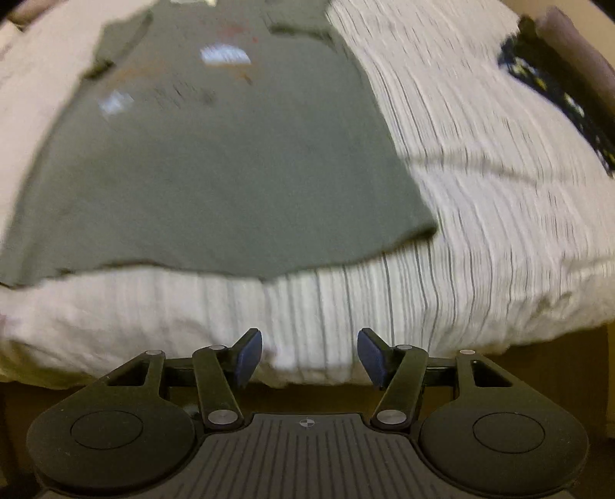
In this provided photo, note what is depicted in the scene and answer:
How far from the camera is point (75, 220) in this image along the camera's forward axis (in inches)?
7.63

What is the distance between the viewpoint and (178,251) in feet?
0.631

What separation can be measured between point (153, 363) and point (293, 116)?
0.241 m

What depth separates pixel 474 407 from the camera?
2.18 inches

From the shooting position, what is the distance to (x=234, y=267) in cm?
19.2

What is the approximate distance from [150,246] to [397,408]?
0.200 meters

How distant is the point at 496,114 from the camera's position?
0.909ft

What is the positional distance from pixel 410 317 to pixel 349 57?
0.305 m

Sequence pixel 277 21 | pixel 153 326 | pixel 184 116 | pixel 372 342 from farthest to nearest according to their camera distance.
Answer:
pixel 277 21, pixel 184 116, pixel 153 326, pixel 372 342

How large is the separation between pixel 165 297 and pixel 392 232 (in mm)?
169

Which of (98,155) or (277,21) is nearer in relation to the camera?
(98,155)

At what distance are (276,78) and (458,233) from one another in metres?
0.242

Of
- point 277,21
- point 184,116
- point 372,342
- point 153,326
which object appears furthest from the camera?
point 277,21

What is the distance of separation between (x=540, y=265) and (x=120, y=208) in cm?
38.9

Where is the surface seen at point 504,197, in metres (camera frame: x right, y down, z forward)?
(0.194, -0.070, 0.235)

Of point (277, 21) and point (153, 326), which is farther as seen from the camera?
point (277, 21)

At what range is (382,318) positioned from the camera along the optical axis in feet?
0.635

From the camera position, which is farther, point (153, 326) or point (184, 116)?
point (184, 116)

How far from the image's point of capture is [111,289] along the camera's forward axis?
0.180 m

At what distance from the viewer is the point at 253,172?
219 millimetres

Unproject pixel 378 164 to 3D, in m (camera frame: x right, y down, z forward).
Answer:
(0.056, -0.086, 0.226)

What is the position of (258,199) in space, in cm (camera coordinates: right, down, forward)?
(-4.0, -5.1, 21.1)

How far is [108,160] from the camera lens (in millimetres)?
215
